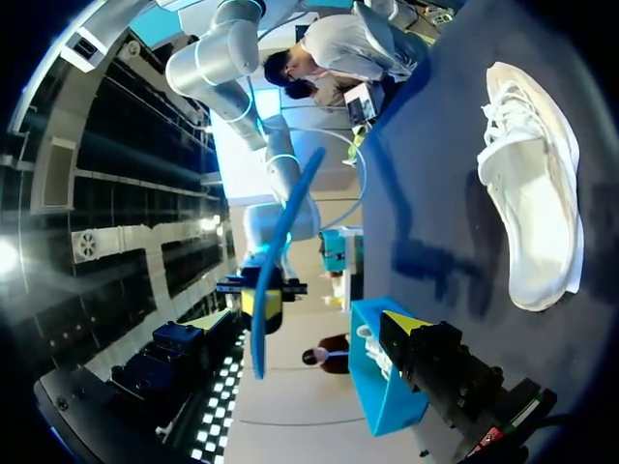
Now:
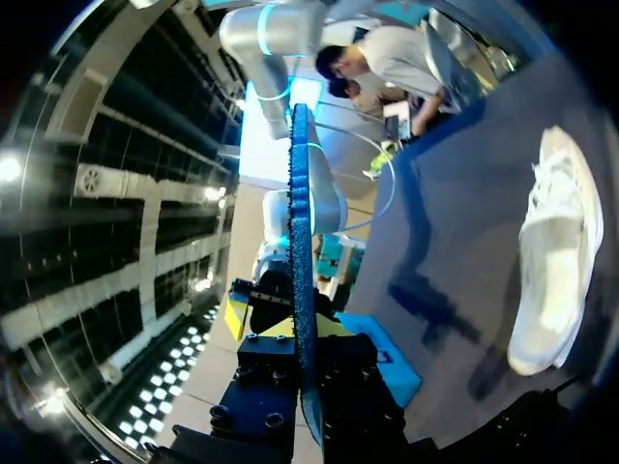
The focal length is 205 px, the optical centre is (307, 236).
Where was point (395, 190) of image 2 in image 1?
[373, 170]
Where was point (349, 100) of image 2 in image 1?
[309, 98]
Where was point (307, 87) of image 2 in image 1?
[267, 97]
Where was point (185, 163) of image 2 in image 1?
[173, 202]
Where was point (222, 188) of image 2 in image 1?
[216, 216]
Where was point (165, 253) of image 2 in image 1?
[180, 294]
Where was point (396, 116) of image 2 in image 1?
[357, 99]
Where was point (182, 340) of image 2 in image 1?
[221, 373]
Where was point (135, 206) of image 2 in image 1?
[138, 257]
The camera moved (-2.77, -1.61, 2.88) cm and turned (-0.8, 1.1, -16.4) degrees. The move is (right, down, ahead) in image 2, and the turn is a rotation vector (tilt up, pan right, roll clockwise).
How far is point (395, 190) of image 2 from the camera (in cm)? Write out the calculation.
In image 1: (373, 170)
Lens distortion: too large to triangulate
Depth by eye ≈ 74.6 cm
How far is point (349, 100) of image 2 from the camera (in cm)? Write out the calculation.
In image 1: (309, 98)
Lens distortion: too large to triangulate
Depth by eye ≈ 150.6 cm
